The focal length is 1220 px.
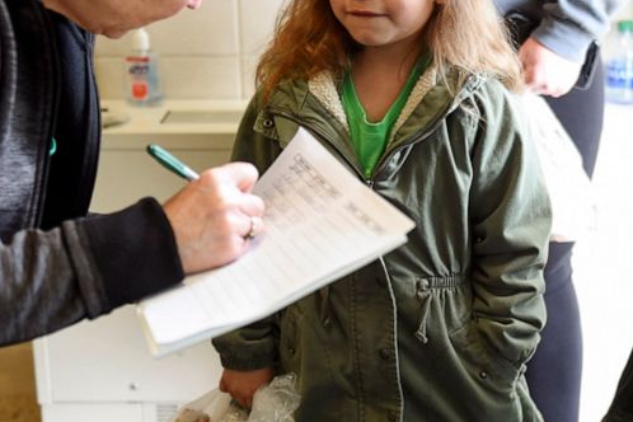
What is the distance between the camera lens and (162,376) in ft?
8.45

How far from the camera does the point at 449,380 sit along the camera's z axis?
63.8 inches

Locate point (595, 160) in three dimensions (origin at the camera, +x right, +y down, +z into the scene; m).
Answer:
(0.50, -0.09, 2.17)

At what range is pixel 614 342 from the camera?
94.3 inches

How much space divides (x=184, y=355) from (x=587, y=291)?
2.75 feet

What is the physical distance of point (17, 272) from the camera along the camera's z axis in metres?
1.04

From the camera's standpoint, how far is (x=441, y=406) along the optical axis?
1.62 meters

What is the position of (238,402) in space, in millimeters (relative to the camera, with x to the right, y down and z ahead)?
(-108, 266, 1700)

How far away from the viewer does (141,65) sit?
8.64ft

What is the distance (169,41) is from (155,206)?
164cm

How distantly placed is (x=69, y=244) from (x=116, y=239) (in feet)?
0.13

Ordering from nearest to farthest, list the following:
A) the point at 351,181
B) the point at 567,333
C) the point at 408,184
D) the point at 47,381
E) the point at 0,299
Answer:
1. the point at 0,299
2. the point at 351,181
3. the point at 408,184
4. the point at 567,333
5. the point at 47,381

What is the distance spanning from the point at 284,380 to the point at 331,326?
11cm

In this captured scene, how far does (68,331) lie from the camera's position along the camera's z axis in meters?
2.52

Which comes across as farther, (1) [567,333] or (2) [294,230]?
(1) [567,333]

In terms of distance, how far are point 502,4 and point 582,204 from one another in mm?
346

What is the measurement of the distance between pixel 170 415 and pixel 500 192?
125 centimetres

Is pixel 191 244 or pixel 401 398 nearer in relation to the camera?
pixel 191 244

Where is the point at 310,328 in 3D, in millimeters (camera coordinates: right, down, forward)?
(-7, 158, 1633)

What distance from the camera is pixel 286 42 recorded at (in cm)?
170

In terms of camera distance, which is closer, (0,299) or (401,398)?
(0,299)

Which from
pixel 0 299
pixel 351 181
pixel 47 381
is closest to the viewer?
pixel 0 299

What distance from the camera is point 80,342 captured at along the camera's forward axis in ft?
8.37
